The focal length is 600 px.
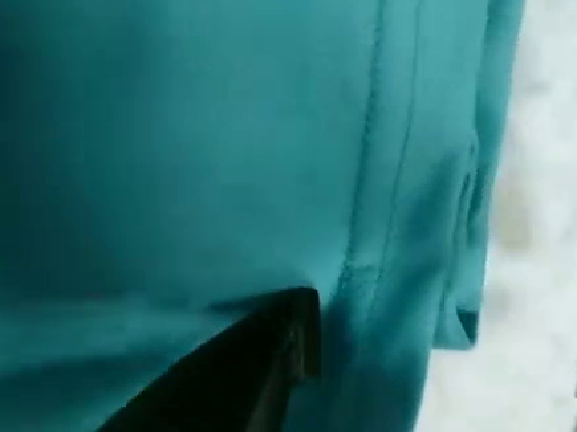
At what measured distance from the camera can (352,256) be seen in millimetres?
133

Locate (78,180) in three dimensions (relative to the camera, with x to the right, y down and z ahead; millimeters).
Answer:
(-44, -7, 132)

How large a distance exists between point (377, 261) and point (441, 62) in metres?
0.045

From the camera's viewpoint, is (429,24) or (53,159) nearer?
(429,24)

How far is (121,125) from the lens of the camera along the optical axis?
0.126m

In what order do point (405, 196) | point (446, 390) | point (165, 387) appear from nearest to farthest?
1. point (165, 387)
2. point (405, 196)
3. point (446, 390)

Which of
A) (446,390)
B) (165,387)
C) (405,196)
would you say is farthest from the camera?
(446,390)

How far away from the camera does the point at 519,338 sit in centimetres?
14.2

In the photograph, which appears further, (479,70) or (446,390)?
(446,390)

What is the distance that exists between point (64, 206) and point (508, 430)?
12.6cm

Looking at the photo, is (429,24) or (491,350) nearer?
(429,24)

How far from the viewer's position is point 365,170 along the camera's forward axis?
12.5cm

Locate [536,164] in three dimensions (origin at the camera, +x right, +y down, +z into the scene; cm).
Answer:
(5.1, -1.1, 12.0)

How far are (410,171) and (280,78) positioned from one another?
1.27 inches

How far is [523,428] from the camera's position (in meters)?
0.157

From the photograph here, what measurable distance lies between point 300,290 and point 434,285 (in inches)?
1.19

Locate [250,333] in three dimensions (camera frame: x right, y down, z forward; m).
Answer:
(-0.008, 0.023, 0.120)

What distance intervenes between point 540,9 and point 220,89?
0.204ft

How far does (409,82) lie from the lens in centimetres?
11.4

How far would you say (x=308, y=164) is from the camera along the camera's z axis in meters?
0.127

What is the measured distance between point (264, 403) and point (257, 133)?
5.4cm

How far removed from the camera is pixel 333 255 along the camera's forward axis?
134 mm

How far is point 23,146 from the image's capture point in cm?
12.9
